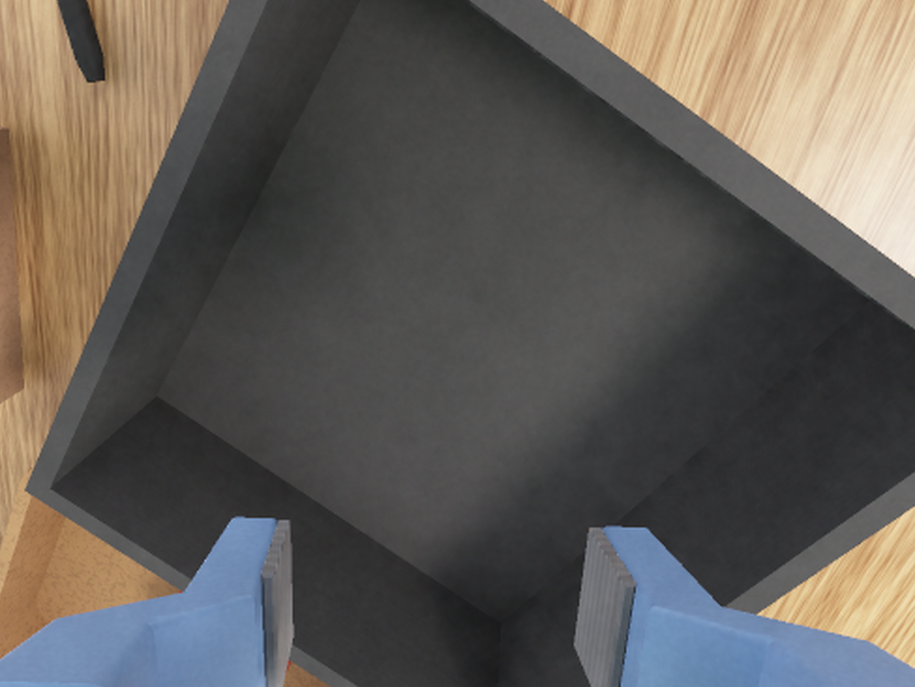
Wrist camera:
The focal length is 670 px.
In the eye-in-hand camera, the up/down gap between the gripper's aim and the bin near (484, 340) is 1.4 cm up.
From the hand's current position, the plug near (77, 19) is to the left.
With respect to the gripper tips, the lateral displacement of the bin near (484, 340) is 2.6 cm to the right.
The approach-axis offset between the TCP and the spot at pixel (602, 76) is 4.5 cm.
You point straight at the spot at pixel (315, 622) after moving 3.2 cm to the left and 8.0 cm down.
Along where the gripper points, the separation between its tips and the bin near (484, 340) is 12.9 cm.
Ignoring sideways offset, the plug near (77, 19) is ahead of the fingertips along the gripper's axis by 13.5 cm.
In the eye-in-hand camera, the up/down gap between the gripper's aim and the plug near (77, 19) is 11.5 cm up.
